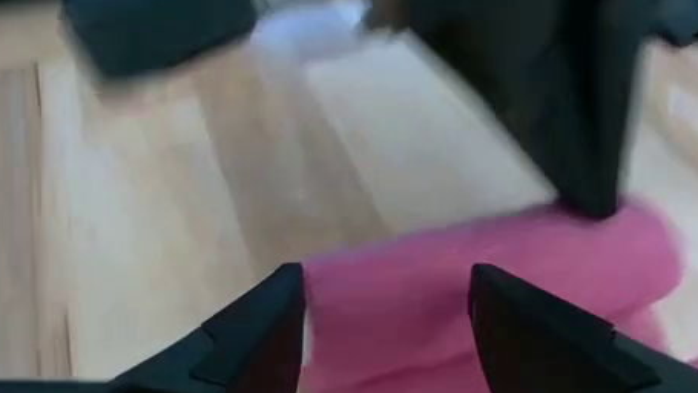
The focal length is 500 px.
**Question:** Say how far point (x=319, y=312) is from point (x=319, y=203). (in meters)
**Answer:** 0.061

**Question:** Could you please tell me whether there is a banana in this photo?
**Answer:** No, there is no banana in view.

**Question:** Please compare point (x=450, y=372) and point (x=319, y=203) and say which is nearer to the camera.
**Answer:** point (x=450, y=372)

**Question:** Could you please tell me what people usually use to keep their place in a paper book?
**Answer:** A bookmark

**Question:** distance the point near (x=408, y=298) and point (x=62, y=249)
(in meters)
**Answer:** 0.113

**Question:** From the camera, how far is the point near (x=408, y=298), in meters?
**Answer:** 0.127

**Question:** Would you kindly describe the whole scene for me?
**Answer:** A soft-looking pink item, which seems to be fabric, lies on a pale wooden surface. Dark gripper fingers reach in from the bottom edge, and a blurry black shape comes down from above and meets the pink item. The background is out of focus.

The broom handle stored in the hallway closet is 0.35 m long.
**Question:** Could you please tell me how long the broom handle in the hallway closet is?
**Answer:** 0.35 m

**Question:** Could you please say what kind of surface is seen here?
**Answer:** A light wooden surface

